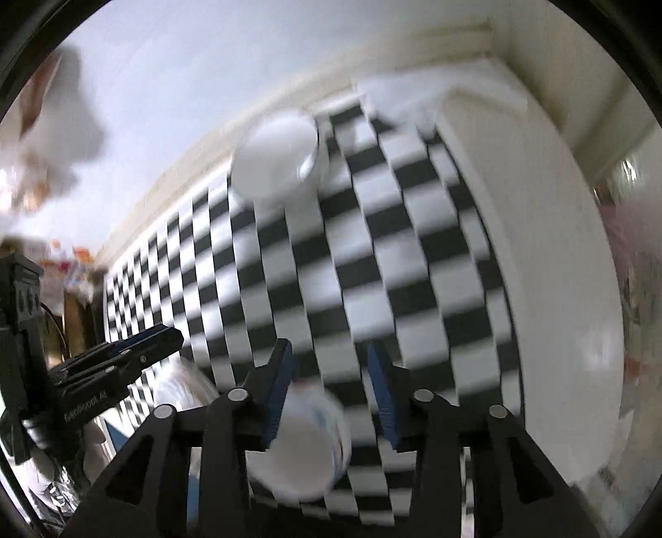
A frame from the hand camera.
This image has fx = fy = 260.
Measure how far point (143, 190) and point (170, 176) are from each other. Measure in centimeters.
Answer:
Somewhere around 7.5 centimeters.
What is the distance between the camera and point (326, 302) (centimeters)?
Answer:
Point (326, 302) sits about 25.0 centimeters away.
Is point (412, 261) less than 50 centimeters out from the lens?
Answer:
Yes
